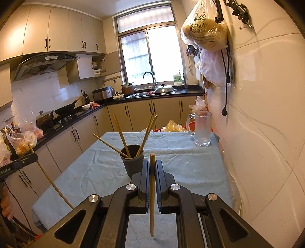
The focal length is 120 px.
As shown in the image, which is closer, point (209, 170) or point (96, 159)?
point (209, 170)

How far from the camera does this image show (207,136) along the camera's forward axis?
514 millimetres

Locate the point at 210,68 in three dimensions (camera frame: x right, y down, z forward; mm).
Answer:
(351, -338, 611)

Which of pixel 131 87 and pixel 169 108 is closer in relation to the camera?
pixel 169 108

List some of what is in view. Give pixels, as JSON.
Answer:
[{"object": "glass mug", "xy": [202, 129]}]

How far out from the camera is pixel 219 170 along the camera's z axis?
1.198 ft

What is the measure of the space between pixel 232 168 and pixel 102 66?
2.509m

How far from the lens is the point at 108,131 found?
182.2 cm

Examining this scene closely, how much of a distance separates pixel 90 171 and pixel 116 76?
204.7 cm

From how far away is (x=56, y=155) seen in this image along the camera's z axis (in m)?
0.887

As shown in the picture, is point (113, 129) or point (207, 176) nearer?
point (207, 176)

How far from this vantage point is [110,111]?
1809 millimetres

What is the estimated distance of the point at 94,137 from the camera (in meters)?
1.482

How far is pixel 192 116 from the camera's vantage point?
54.1 cm

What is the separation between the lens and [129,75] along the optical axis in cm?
219.7

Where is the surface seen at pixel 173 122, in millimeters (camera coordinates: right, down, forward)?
(174, -10, 997)

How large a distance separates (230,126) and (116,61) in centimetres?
216.2

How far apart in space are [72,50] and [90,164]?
1.600 metres
